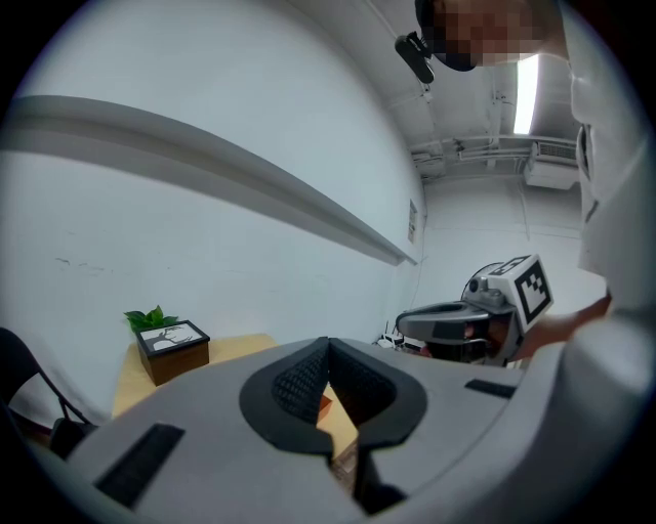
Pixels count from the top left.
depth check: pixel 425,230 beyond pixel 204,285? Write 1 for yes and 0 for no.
1
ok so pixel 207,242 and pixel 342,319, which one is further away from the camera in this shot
pixel 342,319
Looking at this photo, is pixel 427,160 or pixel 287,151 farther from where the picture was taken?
pixel 427,160
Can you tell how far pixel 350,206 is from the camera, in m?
0.926
